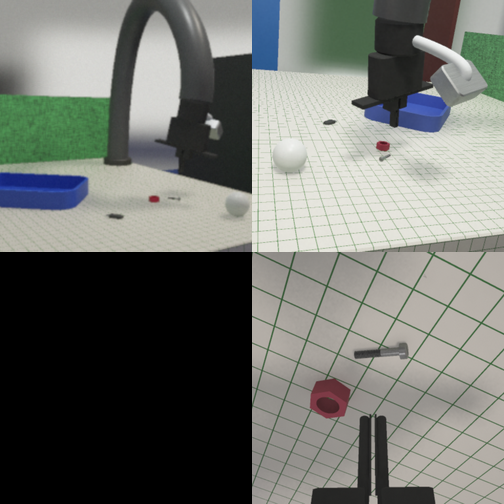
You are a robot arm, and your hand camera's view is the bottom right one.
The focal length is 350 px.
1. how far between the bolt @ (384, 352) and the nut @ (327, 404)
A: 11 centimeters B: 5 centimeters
B
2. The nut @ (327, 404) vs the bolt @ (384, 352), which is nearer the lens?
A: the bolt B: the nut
A
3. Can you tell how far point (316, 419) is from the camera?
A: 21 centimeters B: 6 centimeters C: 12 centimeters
A
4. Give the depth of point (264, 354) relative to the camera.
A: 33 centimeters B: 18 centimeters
B
